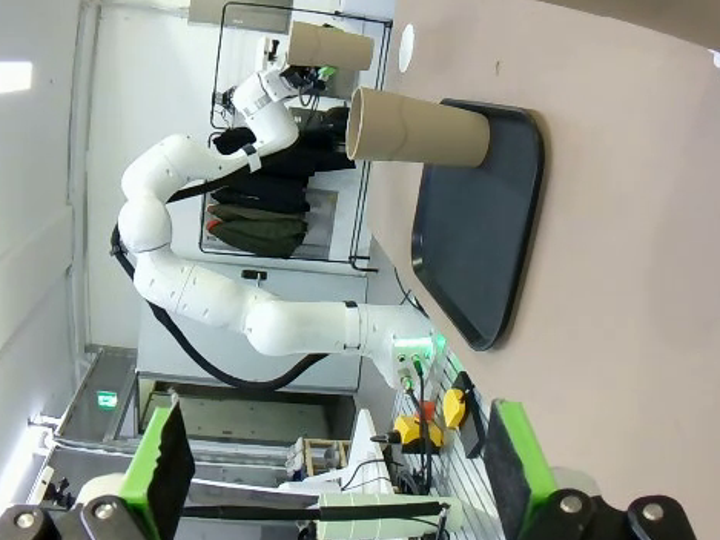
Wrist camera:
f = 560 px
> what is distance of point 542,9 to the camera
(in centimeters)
51.3 centimeters
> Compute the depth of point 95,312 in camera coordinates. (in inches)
174.2 inches
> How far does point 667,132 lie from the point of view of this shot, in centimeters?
34.1 centimeters
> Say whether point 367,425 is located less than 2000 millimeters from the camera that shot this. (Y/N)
Y
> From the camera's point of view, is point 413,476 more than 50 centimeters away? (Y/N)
Y
